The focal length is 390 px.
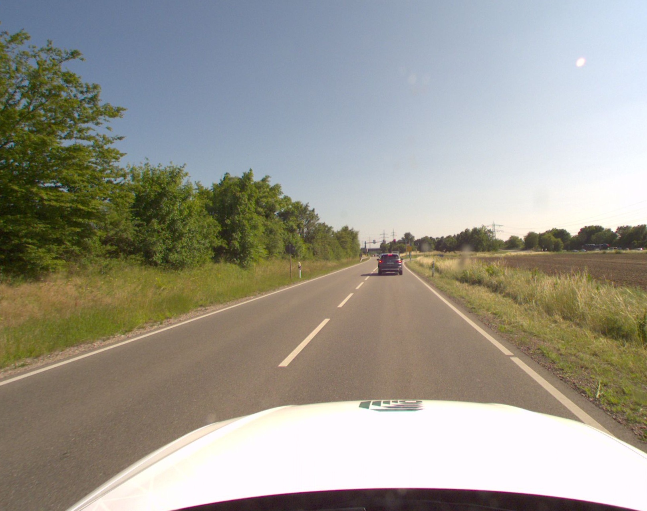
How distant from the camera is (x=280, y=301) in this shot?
1327cm

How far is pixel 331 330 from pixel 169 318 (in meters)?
5.09

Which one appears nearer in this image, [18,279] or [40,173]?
[18,279]

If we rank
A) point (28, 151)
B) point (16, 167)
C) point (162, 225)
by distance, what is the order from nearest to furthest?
point (28, 151) → point (16, 167) → point (162, 225)

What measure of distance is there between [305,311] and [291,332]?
110 inches

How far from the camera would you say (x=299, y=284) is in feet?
69.2

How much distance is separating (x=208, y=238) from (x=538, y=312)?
17.2 m

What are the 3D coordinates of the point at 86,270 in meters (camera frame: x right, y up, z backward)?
(-7.59, -0.47, -14.22)

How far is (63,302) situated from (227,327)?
17.7 ft

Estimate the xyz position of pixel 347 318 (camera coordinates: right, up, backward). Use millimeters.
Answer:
(639, -1498, -9308)

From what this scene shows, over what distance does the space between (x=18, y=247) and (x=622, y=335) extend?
587 inches

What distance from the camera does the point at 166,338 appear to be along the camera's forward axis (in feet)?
25.7

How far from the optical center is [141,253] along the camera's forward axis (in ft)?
56.4

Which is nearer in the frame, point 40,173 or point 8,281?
point 8,281

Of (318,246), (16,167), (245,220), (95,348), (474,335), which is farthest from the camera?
(318,246)

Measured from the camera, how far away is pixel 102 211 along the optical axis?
14.6 metres

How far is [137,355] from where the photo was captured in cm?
658

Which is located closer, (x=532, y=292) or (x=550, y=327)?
(x=550, y=327)

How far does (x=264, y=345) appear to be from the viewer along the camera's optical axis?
6777mm

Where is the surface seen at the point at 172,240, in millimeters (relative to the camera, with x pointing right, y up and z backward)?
(-7000, 694, -20024)

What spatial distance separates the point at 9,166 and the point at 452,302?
42.1 feet

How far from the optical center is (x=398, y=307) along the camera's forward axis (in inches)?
429

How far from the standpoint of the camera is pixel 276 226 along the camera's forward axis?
34.4 meters
